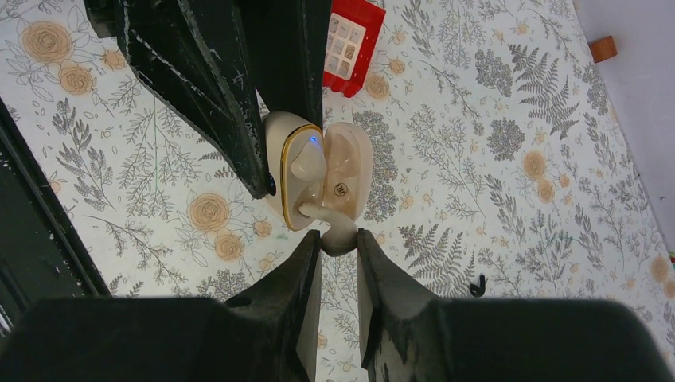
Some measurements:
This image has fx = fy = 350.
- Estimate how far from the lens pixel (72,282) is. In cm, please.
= 31.8
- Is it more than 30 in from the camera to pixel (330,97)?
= No
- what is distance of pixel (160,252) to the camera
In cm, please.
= 34.1
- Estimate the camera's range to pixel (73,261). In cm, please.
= 31.9
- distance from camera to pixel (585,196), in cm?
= 50.3
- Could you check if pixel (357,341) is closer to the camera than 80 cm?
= Yes
